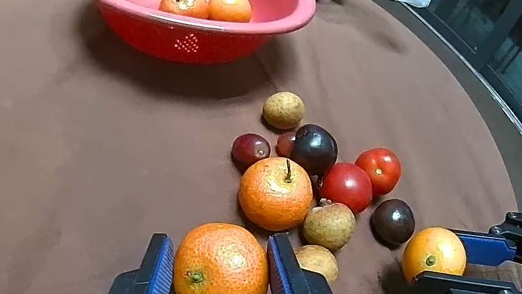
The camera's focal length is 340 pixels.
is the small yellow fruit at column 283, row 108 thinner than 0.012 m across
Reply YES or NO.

NO.

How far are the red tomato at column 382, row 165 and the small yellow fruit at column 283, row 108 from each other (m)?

0.074 m.

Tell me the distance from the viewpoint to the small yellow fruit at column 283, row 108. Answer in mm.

220 mm.

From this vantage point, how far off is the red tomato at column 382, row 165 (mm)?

199 mm.

